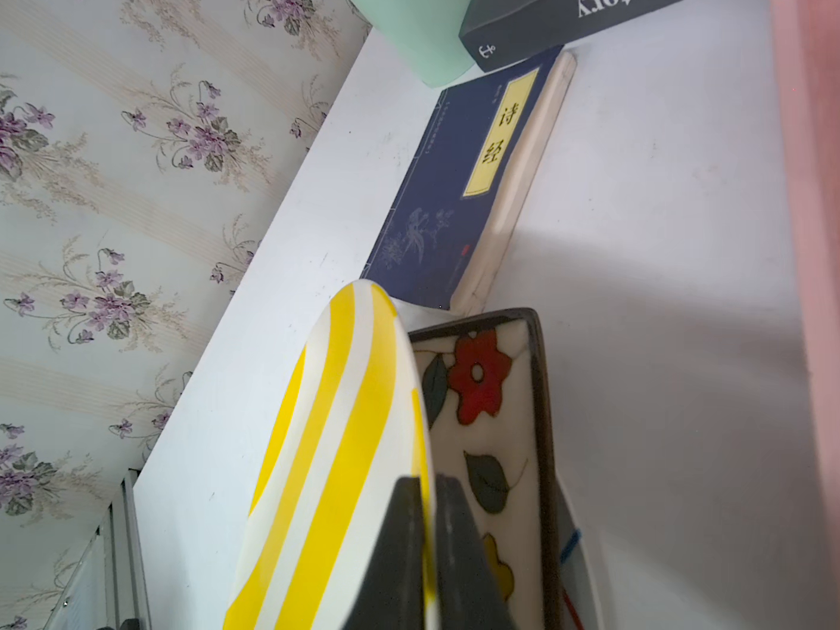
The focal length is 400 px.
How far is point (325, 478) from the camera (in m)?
0.146
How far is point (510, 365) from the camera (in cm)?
18.9
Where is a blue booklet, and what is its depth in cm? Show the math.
Position in the image: (442, 204)
Endpoints: (401, 299), (503, 68)
Size in the image = √((503 − 401)² + (299 − 68)²) = 253 px
Physical size ≈ 18.6 cm
Depth = focal length × physical size / size in the image = 400 × 18.6 / 253 = 29.4 cm
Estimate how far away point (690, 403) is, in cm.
15.6
